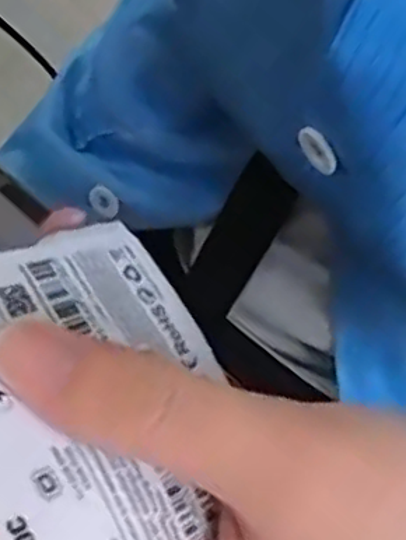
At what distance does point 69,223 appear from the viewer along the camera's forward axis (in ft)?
0.649

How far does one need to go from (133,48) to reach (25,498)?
36.1 cm

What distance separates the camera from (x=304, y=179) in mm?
348

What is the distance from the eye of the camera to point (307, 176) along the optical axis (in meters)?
0.342

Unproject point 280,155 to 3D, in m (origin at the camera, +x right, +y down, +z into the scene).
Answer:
(0.033, -0.049, 0.355)

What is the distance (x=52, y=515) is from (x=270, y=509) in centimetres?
4.0

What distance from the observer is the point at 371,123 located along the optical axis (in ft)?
0.882

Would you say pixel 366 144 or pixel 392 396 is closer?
pixel 366 144

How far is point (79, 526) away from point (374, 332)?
11.38 inches

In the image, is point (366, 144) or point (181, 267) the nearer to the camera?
point (366, 144)

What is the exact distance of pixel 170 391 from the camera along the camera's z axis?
15.2 centimetres

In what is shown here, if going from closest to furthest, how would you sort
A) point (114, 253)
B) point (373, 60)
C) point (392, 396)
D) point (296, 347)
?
1. point (114, 253)
2. point (373, 60)
3. point (392, 396)
4. point (296, 347)

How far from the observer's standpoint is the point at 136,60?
0.459 m

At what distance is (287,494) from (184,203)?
31.4cm

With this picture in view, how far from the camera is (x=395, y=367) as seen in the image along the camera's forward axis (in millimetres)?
415

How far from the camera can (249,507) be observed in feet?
0.504

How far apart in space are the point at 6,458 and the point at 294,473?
5.3 centimetres

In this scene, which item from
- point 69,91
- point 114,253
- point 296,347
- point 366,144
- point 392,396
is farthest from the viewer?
point 69,91

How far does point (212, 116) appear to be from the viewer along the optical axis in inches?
16.31

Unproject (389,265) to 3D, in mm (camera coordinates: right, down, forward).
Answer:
(76, -2, 342)

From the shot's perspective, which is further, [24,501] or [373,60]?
[373,60]

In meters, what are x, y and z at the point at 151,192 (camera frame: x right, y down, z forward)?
(-0.030, -0.045, 0.470)

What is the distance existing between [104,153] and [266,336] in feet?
0.472
